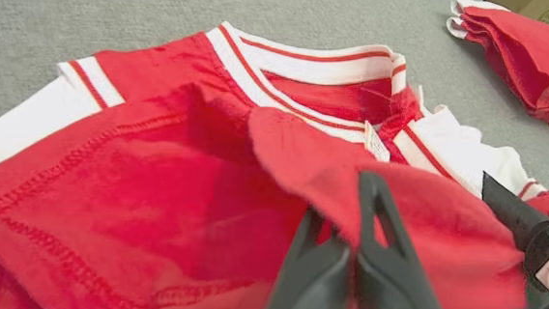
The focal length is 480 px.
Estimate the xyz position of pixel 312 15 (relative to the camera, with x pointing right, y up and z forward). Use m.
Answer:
(0.028, 0.101, 0.343)

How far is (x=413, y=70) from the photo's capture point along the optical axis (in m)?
0.374

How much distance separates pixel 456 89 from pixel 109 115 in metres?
0.294

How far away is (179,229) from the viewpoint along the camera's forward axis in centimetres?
18.7

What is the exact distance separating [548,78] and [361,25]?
0.174m

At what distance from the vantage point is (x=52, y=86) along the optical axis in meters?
0.207

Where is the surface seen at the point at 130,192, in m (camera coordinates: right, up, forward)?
(-0.055, -0.015, 0.190)

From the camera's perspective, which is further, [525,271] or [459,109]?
[459,109]

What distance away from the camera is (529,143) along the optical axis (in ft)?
1.314

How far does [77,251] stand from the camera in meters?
0.167

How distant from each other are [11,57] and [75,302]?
0.115 meters

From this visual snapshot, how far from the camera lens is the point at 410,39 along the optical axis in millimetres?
403

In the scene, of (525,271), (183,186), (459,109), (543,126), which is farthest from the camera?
(543,126)

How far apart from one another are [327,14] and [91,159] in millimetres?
225

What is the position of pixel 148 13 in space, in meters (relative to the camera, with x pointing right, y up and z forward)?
(-0.067, 0.076, 0.264)

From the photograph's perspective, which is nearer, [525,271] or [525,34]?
[525,271]

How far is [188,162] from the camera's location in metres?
0.202

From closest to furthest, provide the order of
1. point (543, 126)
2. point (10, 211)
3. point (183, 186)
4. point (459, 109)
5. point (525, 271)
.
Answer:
1. point (10, 211)
2. point (183, 186)
3. point (525, 271)
4. point (459, 109)
5. point (543, 126)

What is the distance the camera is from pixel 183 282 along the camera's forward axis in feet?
0.571

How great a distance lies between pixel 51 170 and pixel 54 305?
0.175 feet

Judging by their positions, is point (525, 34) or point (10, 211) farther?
point (525, 34)

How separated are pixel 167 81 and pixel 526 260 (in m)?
0.210

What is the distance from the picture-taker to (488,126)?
382 millimetres
